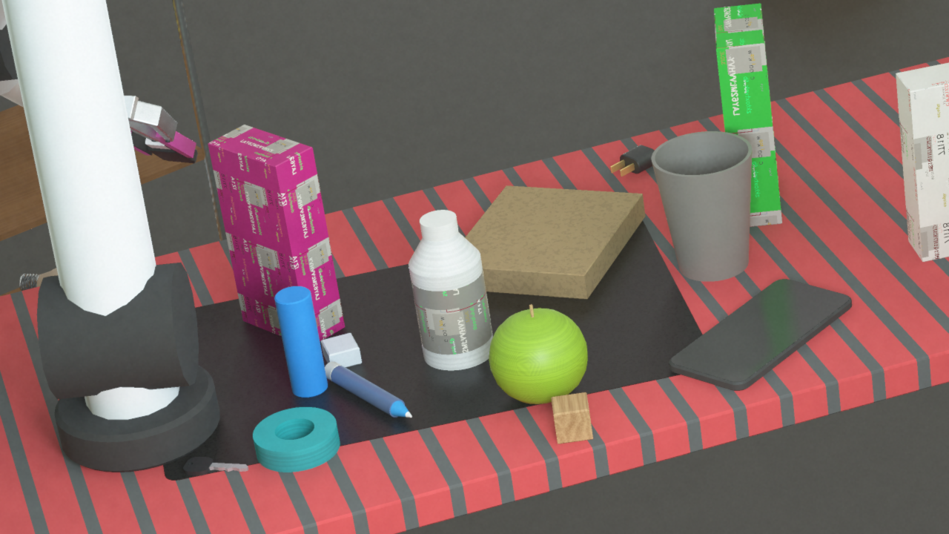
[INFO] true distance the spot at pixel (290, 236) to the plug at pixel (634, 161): 0.4 meters.
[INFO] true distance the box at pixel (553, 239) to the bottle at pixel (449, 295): 0.2 meters.
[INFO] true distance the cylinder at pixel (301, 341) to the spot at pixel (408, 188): 2.1 meters.
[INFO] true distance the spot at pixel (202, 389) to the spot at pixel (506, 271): 0.3 meters.
